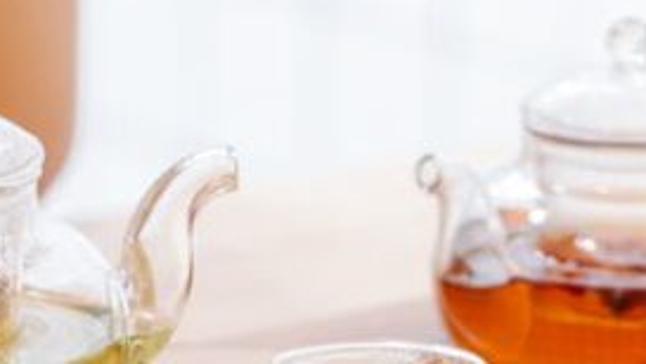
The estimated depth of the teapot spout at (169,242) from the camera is 140 centimetres.
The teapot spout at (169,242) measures 2 centimetres across.
